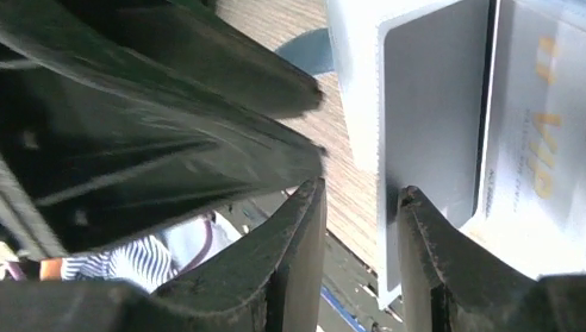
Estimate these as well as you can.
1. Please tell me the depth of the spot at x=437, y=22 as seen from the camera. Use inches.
~5.1in
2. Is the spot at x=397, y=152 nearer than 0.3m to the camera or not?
Yes
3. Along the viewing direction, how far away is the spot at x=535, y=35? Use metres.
~0.124m
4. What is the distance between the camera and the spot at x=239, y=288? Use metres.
~0.076m
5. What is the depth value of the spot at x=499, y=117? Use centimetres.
~15.0cm
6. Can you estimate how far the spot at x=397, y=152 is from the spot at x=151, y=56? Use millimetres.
~87mm
